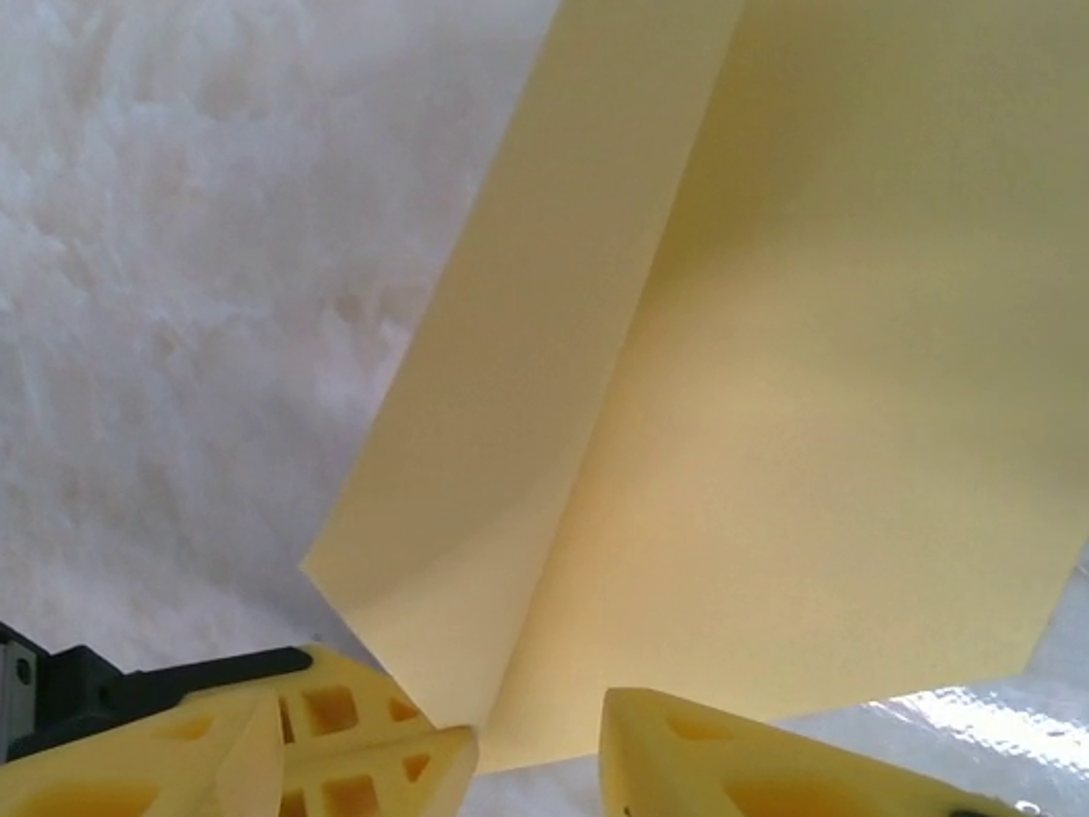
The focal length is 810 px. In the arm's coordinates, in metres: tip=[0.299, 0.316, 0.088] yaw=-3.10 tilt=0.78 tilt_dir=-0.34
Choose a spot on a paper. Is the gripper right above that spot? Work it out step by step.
Paper: at (834, 492)
Where the gripper would land: (724, 553)
Offset right in the picture ≈ 0.019 m
Offset up in the picture ≈ 0.015 m
Picture right, in the arm's axes = (cos(yaw), sin(yaw)) = (cos(-3.10), sin(-3.10)) = (-0.999, -0.042)
Picture up, in the arm's axes = (-sin(yaw), cos(yaw)) = (0.042, -0.999)
Move = offset right · picture right + offset up · picture up = 0.019 · (-0.999, -0.042) + 0.015 · (0.042, -0.999) = (-0.018, -0.016) m
Goal = tip + move = (0.299, 0.316) + (-0.018, -0.016) = (0.281, 0.300) m
Distance to move = √((-0.018)² + (-0.016)²) = 0.024 m
Lined up (within 0.02 m)? 0.024 ≥ 0.02, so no
